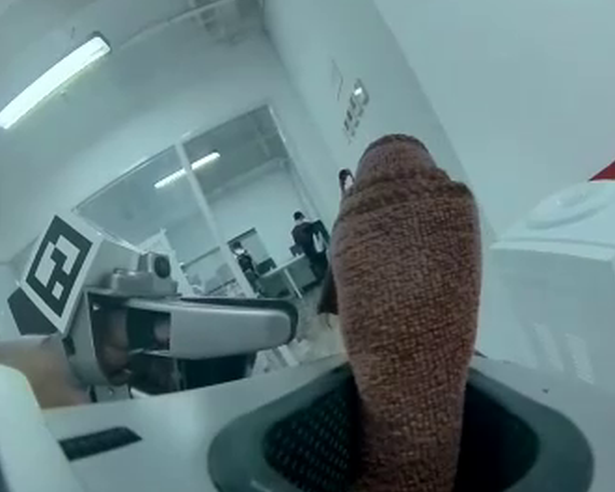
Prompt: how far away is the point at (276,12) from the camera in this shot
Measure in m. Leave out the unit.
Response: 1.76

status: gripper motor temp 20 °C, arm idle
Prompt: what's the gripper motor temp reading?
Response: 20 °C

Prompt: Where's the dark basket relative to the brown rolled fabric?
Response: The dark basket is under the brown rolled fabric, which stands up out of it.

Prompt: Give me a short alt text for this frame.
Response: Rolled brown towel, robot gripper, bright office

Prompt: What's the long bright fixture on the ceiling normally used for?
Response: It's used to light the room.

